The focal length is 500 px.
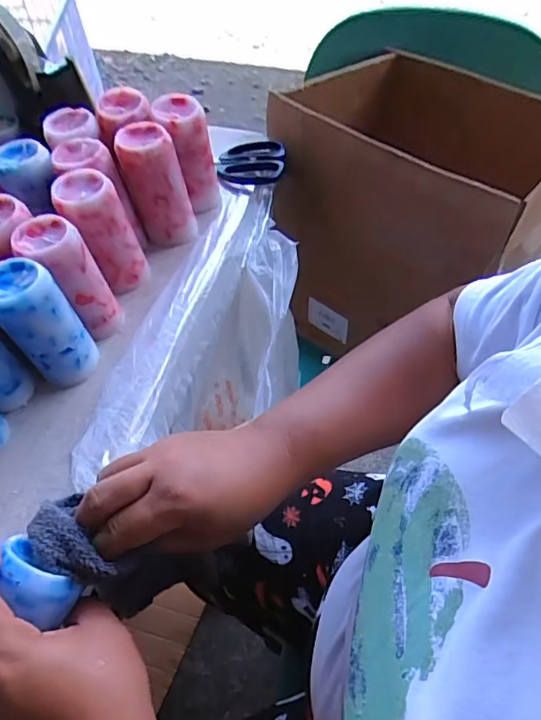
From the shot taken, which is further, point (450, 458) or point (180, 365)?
point (180, 365)

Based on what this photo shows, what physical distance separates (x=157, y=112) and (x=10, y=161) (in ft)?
0.47

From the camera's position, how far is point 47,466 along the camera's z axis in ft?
1.36

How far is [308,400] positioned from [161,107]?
0.37 metres

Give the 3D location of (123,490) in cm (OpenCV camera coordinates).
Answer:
(-7.7, 7.4, 27.5)

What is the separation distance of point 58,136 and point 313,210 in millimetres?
272

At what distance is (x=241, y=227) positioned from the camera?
1.953 feet

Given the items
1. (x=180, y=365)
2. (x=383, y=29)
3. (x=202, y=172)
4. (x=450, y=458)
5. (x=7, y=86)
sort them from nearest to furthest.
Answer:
(x=450, y=458)
(x=180, y=365)
(x=202, y=172)
(x=7, y=86)
(x=383, y=29)

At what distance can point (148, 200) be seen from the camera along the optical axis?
0.55 meters

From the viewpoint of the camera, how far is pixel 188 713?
88.0 centimetres

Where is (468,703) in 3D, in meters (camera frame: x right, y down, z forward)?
(0.075, 0.131, 0.160)

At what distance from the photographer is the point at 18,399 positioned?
0.45m

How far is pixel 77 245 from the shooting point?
0.45m

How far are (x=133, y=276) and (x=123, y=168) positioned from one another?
0.305 ft

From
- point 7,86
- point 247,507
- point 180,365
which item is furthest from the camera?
point 7,86

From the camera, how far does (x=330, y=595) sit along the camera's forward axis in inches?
15.34

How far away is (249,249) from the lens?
1.975 ft

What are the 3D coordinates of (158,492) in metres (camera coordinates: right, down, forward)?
(-0.058, 0.075, 0.272)

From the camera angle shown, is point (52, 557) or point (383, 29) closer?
point (52, 557)

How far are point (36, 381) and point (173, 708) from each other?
786 millimetres

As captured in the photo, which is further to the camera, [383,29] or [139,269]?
[383,29]

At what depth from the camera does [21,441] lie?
435 millimetres

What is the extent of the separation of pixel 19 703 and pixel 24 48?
0.64 metres
